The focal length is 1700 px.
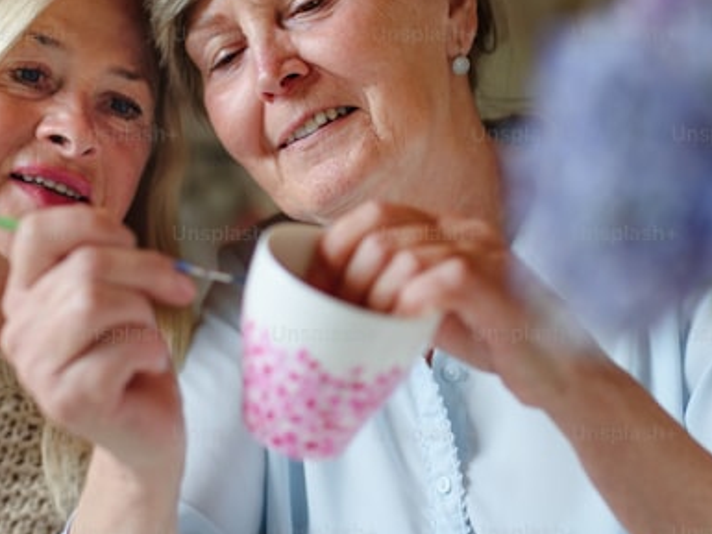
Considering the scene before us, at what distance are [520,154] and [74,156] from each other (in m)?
1.09

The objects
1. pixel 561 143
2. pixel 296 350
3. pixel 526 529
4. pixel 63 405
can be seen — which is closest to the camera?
pixel 561 143

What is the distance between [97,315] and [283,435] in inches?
6.7

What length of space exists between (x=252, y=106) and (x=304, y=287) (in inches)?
29.3

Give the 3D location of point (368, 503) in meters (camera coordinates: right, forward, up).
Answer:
(0.01, 1.52, -0.21)

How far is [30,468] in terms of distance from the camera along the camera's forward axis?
5.52ft

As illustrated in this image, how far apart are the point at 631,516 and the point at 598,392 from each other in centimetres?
10

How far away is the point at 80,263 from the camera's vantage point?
1.05 metres

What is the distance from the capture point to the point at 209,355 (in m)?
1.61

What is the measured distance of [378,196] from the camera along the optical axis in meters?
1.62

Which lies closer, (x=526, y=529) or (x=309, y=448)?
(x=309, y=448)

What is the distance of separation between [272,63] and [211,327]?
0.87ft

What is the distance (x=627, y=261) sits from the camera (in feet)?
1.91

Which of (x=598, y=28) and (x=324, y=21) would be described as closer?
(x=598, y=28)

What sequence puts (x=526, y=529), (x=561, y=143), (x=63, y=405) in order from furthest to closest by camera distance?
(x=526, y=529)
(x=63, y=405)
(x=561, y=143)

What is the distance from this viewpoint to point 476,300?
95cm

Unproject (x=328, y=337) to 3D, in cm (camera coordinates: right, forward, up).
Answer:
(-1, 90, -4)

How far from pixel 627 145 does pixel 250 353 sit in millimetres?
420

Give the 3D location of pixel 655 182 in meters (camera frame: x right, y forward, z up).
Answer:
(0.10, 0.57, 0.03)

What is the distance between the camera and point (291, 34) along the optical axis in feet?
5.29

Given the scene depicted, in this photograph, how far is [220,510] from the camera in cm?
150

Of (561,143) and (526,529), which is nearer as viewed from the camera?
(561,143)

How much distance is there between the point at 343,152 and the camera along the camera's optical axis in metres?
1.60
